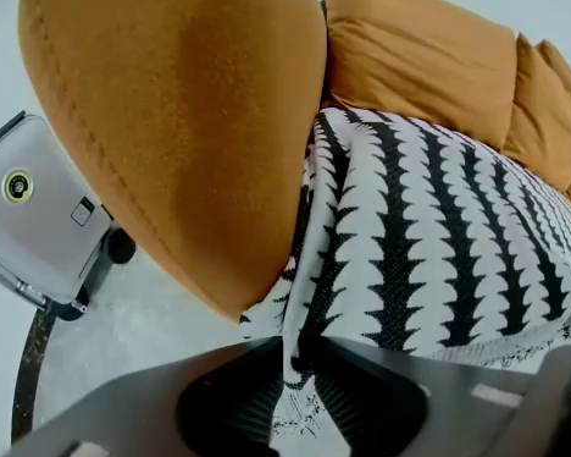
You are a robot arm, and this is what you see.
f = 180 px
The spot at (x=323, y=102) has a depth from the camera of 36.6 cm.
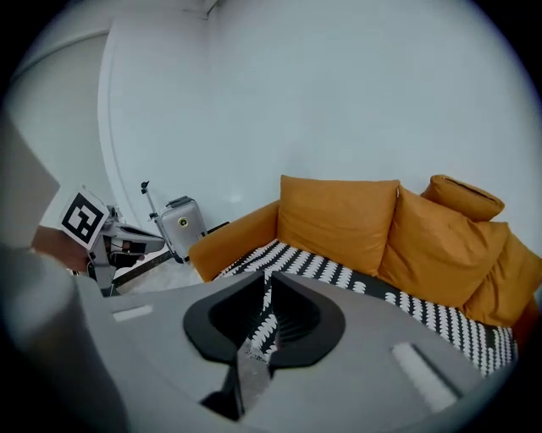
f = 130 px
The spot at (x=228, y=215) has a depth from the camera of 144.3 cm.
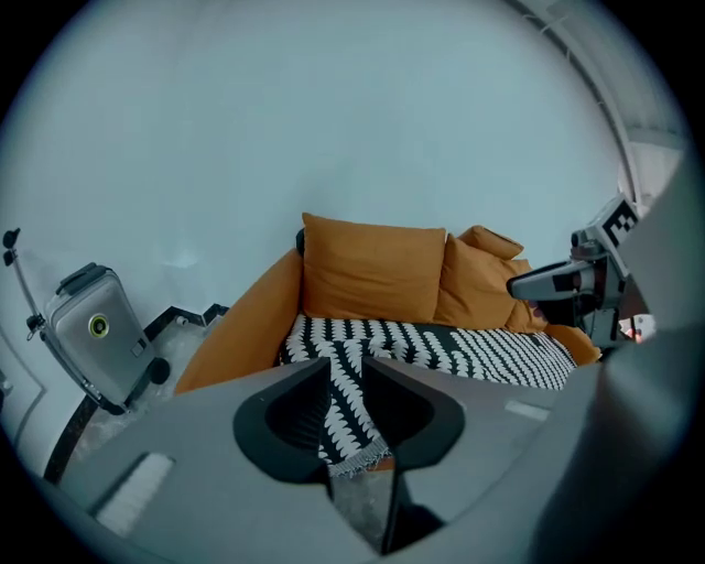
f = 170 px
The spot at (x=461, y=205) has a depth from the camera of 65.7 cm.
